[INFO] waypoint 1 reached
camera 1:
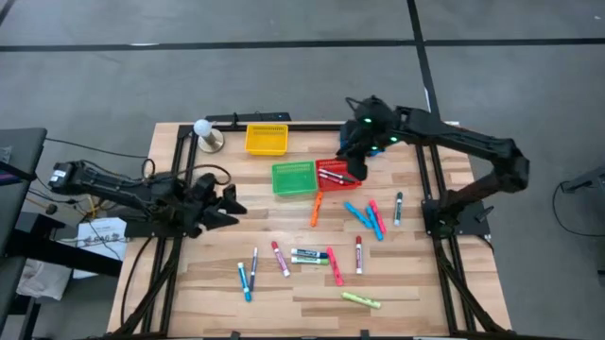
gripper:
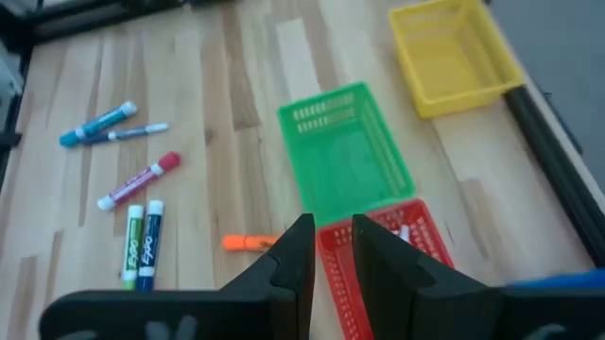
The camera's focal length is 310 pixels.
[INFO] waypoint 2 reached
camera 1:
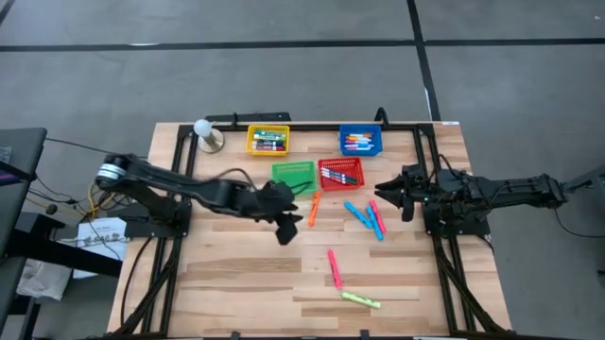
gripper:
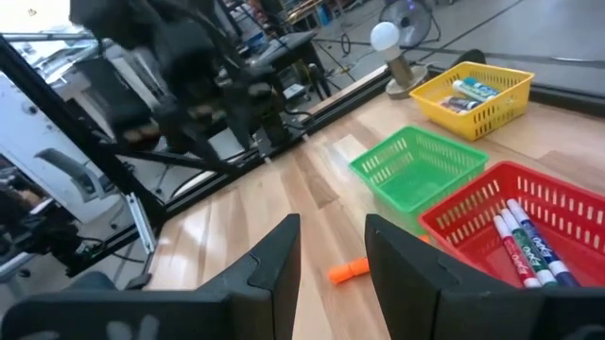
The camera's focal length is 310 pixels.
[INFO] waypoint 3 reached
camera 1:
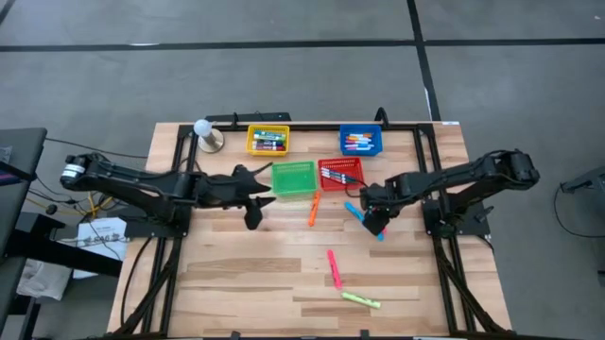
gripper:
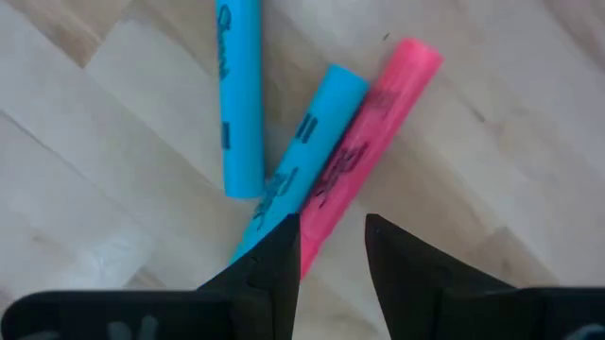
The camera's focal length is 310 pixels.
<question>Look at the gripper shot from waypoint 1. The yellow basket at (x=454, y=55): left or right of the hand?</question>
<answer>Pretty sure it's right.</answer>
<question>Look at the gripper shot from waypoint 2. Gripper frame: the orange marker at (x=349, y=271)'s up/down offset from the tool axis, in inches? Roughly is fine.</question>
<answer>Jog 7 inches down.</answer>
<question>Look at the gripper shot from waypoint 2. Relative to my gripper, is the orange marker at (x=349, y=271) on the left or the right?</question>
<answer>Right, I think.</answer>
